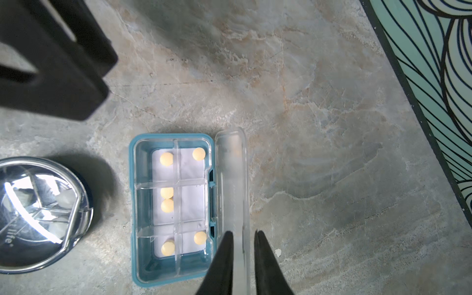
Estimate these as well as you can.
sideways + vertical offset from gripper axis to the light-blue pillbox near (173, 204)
The alignment correction needed for the light-blue pillbox near (173, 204) in gripper coordinates is 6.0 centimetres to the left and 2.2 centimetres down.
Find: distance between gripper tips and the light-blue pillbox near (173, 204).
The fingertips are 8.0 centimetres from the light-blue pillbox near (173, 204).
